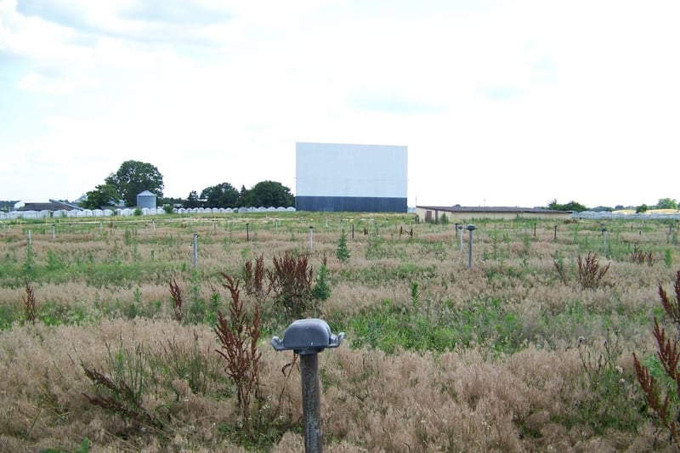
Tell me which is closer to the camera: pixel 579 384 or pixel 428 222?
pixel 579 384

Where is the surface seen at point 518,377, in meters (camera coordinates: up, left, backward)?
(-1.45, -1.71, -4.82)

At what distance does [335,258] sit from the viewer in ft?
46.1

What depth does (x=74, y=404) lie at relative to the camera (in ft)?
14.8

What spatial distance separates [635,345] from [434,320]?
2.61 metres

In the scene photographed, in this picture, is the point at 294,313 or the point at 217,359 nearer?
the point at 217,359

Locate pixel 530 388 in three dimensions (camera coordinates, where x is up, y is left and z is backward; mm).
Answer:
(-1470, -1728, -4562)

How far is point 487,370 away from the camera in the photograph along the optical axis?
4.93 meters

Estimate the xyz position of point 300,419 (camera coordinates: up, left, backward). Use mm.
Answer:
(-1681, 344, -4391)

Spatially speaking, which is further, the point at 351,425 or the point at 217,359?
the point at 217,359

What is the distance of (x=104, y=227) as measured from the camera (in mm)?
33344

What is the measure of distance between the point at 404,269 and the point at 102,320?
22.7 feet

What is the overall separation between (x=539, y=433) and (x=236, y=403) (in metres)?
2.60

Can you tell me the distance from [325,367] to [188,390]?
4.50 feet

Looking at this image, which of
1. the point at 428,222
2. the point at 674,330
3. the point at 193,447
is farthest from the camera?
the point at 428,222

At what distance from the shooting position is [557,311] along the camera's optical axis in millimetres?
8328

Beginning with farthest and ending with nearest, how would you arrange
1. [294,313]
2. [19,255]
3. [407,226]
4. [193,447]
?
[407,226] → [19,255] → [294,313] → [193,447]

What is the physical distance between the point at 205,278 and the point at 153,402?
23.5ft

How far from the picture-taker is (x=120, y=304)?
8688mm

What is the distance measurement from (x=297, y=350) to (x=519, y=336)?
14.0ft

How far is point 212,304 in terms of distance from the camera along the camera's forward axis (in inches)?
332

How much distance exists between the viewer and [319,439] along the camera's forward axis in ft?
11.3

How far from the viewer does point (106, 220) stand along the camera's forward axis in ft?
166
